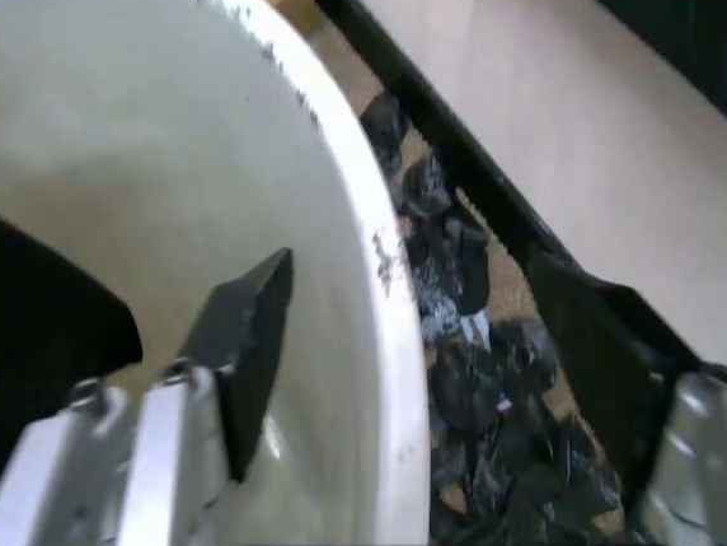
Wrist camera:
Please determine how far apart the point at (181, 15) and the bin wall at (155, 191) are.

Best guess: 0.074 metres.

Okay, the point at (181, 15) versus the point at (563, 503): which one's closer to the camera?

It looks like the point at (181, 15) is nearer.

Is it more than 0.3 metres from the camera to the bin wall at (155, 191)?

no

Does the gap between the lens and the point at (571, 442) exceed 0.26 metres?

yes

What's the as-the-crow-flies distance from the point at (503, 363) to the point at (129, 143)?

They're about 0.333 metres apart.

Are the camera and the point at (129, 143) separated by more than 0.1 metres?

yes

